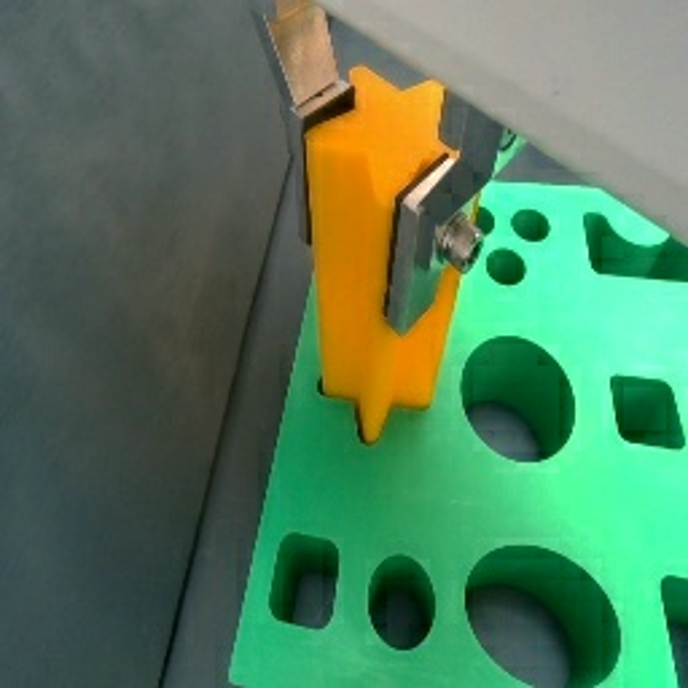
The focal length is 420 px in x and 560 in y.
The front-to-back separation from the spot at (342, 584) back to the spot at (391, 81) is 261 millimetres.
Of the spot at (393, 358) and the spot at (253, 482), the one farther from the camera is the spot at (253, 482).
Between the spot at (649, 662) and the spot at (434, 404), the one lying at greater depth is the spot at (434, 404).
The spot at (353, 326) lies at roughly 161 millimetres from the camera.
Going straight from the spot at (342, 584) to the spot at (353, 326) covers 75 millimetres.
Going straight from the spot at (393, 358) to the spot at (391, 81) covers 327 millimetres.
